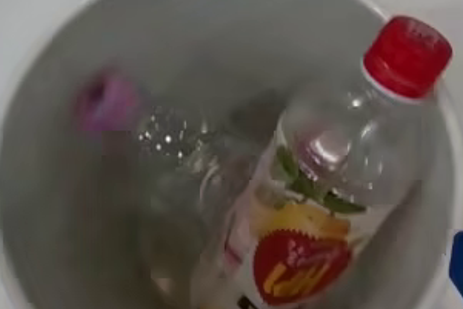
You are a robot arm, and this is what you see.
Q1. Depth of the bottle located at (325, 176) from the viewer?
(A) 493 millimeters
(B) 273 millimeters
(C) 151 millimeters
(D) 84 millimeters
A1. (B) 273 millimeters

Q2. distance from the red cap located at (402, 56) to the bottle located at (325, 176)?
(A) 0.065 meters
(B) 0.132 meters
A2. (A) 0.065 meters

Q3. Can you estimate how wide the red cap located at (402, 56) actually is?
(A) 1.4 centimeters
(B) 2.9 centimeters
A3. (B) 2.9 centimeters

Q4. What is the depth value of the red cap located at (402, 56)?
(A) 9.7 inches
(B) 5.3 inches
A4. (A) 9.7 inches

